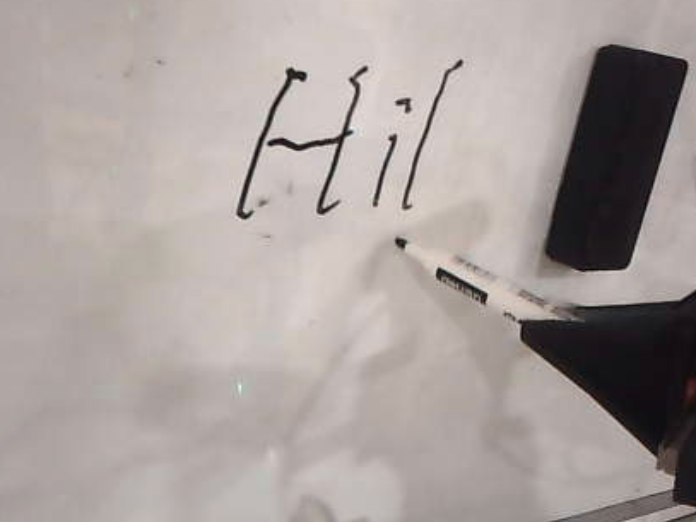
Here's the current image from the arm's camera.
1. Suppose a robot must pull the black eraser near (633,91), not push it, so it ends up further off-centre in the image. Which side of the black eraser should the gripper hold, right or left?
Right
2. Gust hitting the black eraser on its centre-facing side: would it move left or right in the photo?
Right
